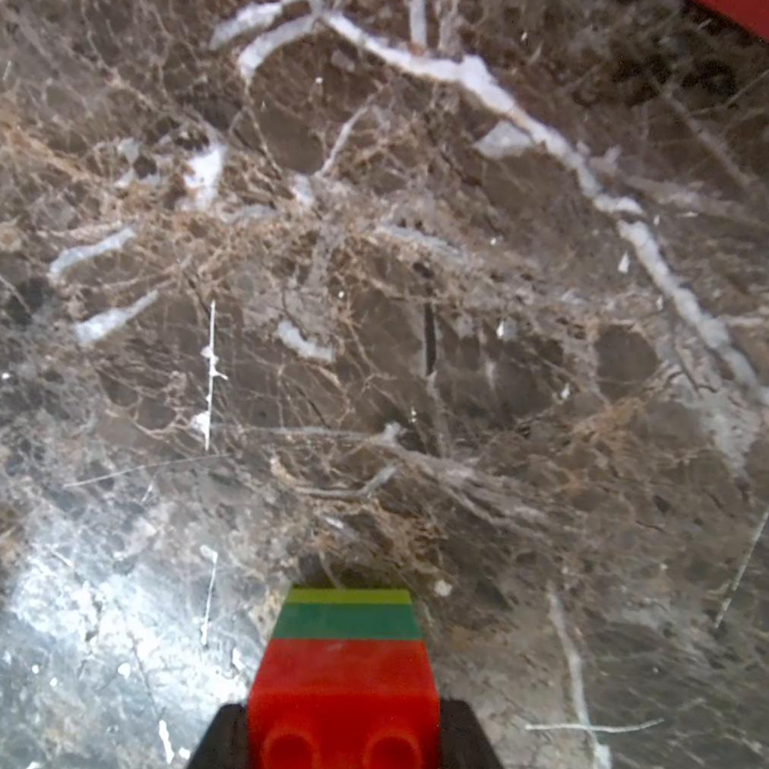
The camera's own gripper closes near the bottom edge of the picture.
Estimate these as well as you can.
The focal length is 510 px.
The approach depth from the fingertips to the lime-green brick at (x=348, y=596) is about 3.5 centimetres.
